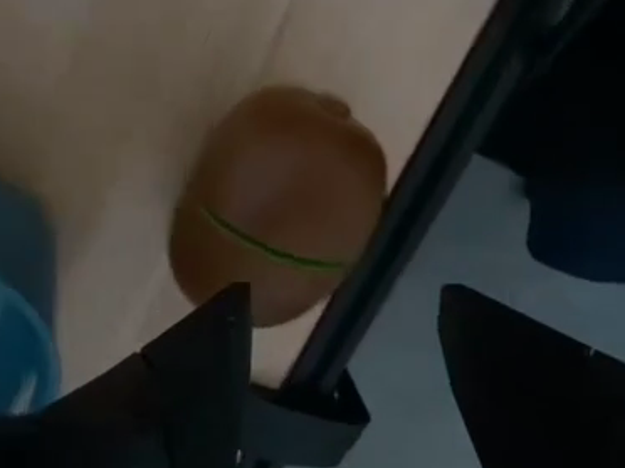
How far must the end effector move forward until its tips are level with the brown kiwi at pixel (269, 156)? Give it in cm. 3.7
Does the brown kiwi at pixel (269, 156) lie left or right of the jaws? left
Figure out if the end effector must move up or down in its own image frame to point at the brown kiwi at pixel (269, 156). up
